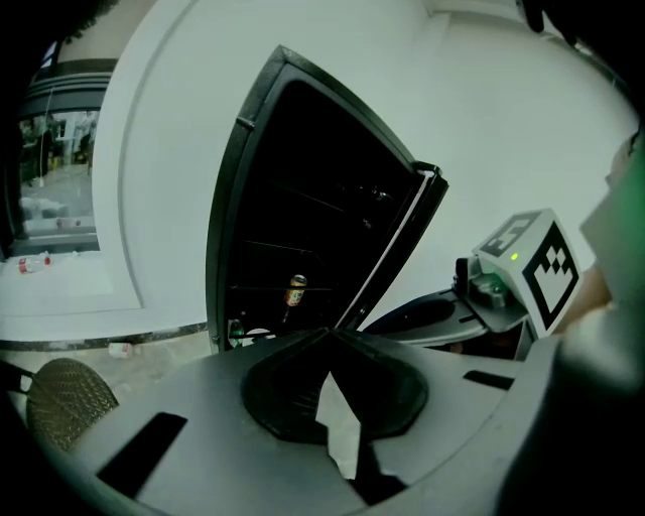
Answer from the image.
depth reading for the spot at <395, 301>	69.1cm
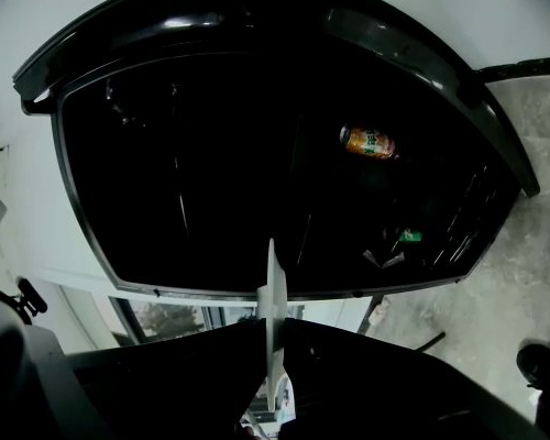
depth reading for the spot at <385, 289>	29.9cm
